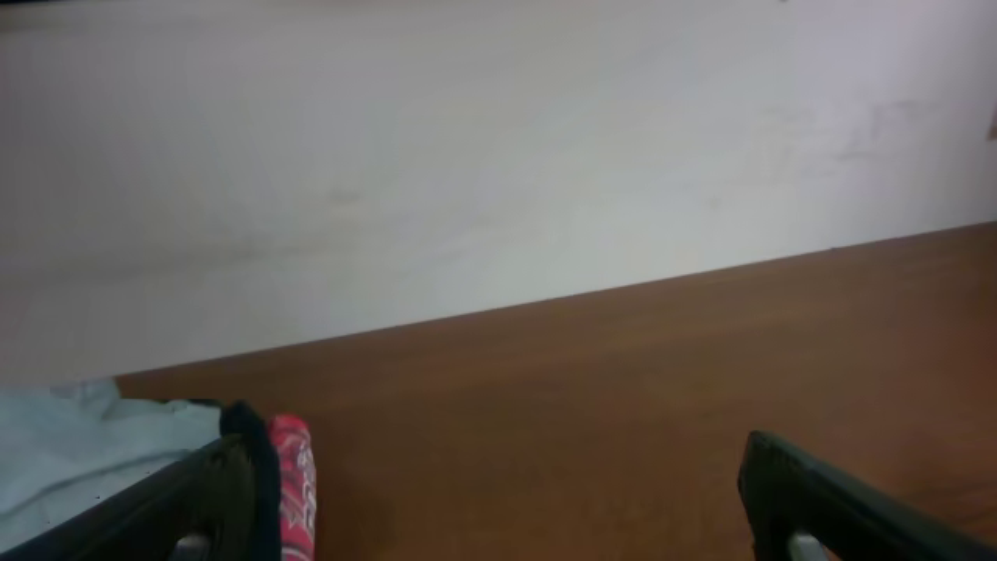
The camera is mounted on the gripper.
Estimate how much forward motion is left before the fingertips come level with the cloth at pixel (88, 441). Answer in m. about 0.139 m
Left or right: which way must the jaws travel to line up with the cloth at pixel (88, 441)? left
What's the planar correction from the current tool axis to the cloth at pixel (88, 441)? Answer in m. left 0.228 m / down 0.130 m
